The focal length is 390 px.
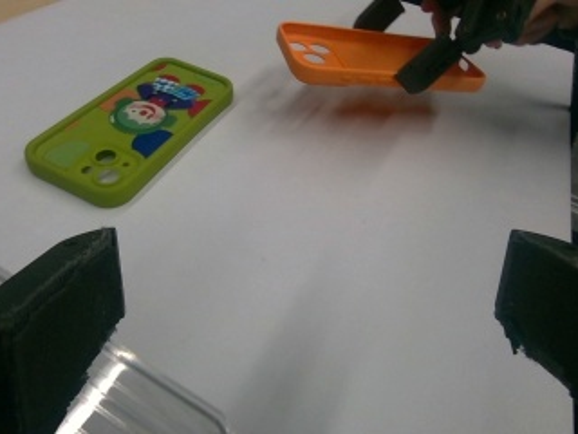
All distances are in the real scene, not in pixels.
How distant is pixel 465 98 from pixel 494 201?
136 mm

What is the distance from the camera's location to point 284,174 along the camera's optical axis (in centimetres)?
27.4

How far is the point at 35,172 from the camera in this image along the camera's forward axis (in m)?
0.236

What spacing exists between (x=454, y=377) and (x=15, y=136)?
12.09 inches

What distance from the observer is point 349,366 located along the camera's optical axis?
0.640 feet

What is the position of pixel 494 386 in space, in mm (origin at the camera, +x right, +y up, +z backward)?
(104, -86, -201)

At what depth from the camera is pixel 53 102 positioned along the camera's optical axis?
0.286 metres

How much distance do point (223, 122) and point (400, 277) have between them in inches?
6.80

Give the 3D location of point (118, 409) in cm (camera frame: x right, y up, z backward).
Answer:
(-7.4, -8.3, -16.5)

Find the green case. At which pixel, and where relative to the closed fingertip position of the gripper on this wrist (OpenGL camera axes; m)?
(130,127), offset (-0.114, 0.069, -0.151)

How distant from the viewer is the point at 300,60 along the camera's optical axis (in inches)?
10.52

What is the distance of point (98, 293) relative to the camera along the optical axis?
7.6cm

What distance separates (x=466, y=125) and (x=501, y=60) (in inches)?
6.10

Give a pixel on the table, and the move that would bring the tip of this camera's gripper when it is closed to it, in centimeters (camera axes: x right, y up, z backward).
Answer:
[307, 306], offset (0.5, -4.1, -9.8)

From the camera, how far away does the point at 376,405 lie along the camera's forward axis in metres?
0.185

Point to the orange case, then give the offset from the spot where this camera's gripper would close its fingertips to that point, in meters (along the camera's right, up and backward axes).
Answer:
(371, 56), offset (0.059, 0.133, -0.197)

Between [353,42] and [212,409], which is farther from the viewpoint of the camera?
[353,42]

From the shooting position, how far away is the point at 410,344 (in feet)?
0.683

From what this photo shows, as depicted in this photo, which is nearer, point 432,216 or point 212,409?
point 212,409

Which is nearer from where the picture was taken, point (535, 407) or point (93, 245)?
point (93, 245)
